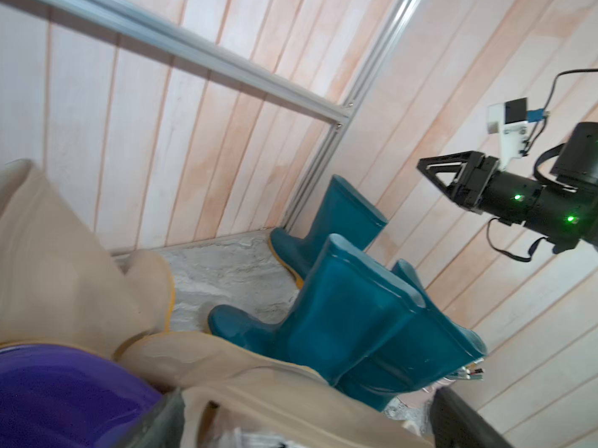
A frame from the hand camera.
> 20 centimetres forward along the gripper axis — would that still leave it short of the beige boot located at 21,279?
no
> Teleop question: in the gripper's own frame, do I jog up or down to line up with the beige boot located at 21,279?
down
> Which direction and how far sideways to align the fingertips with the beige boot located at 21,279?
left 21.2 centimetres
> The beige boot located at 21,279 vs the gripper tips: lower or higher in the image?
higher
